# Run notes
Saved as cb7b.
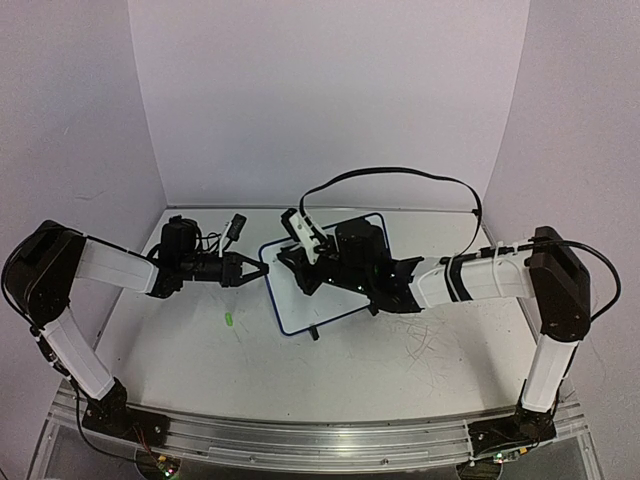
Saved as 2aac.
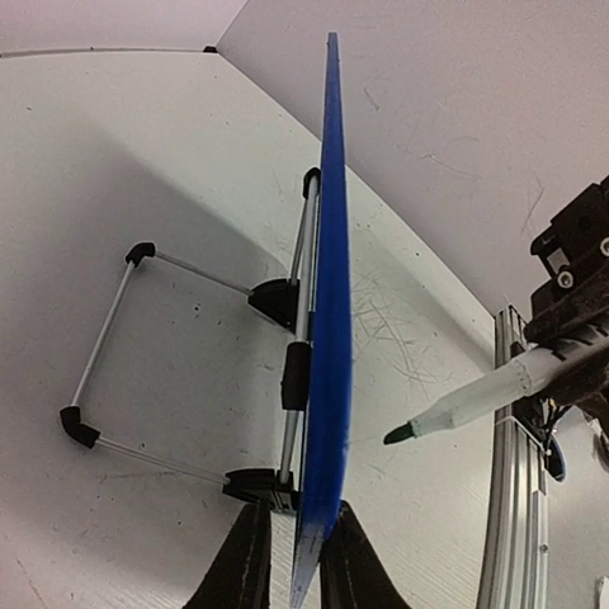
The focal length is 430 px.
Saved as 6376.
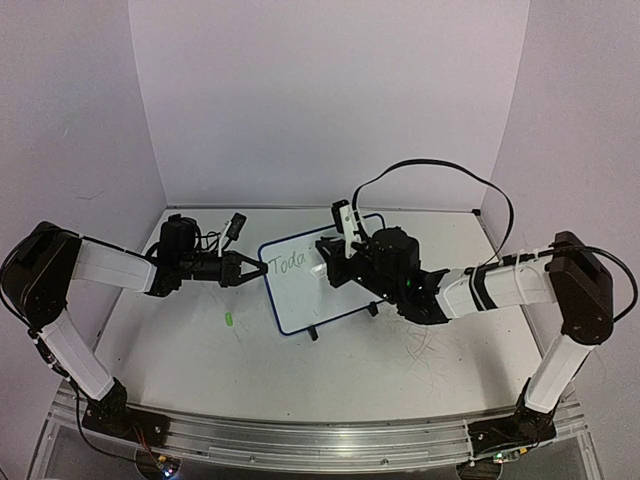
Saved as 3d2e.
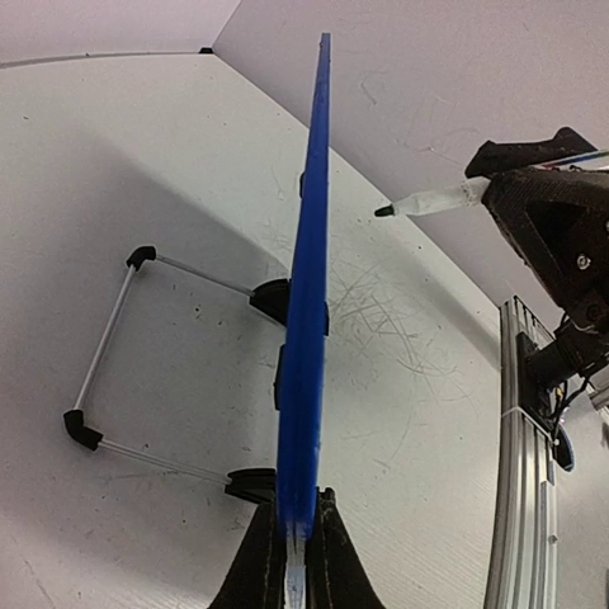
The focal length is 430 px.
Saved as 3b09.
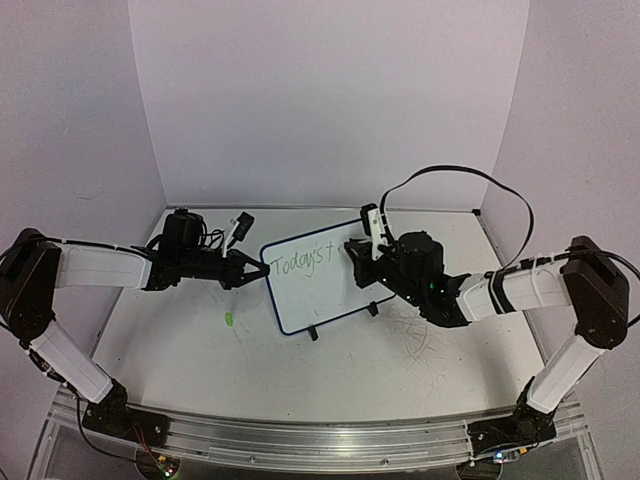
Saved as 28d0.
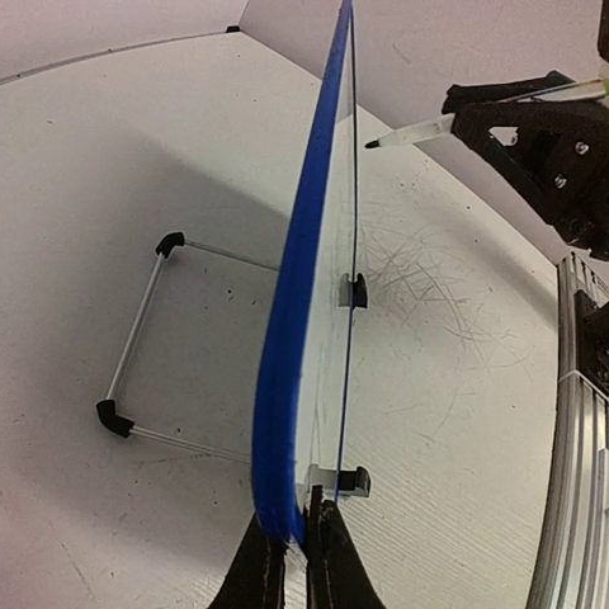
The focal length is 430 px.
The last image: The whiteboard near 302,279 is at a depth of 7.4 cm.
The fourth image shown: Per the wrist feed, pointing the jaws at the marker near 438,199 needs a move up.
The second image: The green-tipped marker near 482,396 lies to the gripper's right.
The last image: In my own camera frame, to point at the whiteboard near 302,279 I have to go up.
